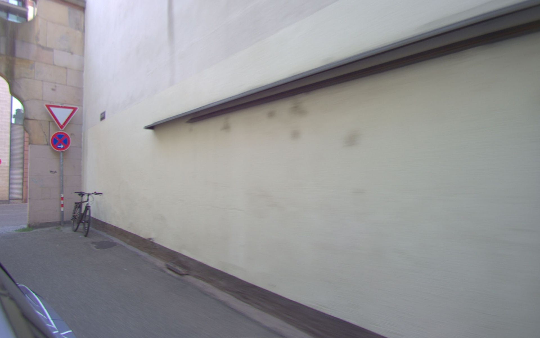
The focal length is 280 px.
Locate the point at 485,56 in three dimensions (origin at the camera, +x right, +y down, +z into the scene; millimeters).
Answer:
(1289, -635, 1651)

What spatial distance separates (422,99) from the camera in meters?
1.92

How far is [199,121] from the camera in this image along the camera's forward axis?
392 centimetres

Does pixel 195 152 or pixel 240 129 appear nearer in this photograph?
pixel 240 129

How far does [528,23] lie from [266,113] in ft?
6.72

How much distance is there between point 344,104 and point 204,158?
2.15m

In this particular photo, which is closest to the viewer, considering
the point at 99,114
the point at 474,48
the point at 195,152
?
the point at 474,48

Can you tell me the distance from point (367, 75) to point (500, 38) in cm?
80

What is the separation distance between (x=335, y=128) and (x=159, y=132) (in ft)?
11.5

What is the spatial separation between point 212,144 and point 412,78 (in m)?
2.46

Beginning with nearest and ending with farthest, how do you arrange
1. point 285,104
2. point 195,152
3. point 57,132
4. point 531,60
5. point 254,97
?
point 531,60
point 285,104
point 254,97
point 195,152
point 57,132

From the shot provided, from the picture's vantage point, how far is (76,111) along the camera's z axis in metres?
8.75

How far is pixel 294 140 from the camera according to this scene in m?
2.70

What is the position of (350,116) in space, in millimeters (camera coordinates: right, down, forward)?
(688, -407, 2286)

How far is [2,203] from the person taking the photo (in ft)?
54.9

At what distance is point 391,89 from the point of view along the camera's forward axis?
80.8 inches

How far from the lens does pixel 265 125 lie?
299 cm

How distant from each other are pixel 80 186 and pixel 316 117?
9.30 m

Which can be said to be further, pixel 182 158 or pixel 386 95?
pixel 182 158

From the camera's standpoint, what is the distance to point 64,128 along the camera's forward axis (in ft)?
28.3

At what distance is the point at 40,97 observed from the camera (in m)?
8.49

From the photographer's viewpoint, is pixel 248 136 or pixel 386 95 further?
pixel 248 136

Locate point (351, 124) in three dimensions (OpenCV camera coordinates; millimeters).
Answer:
(692, -342, 2275)
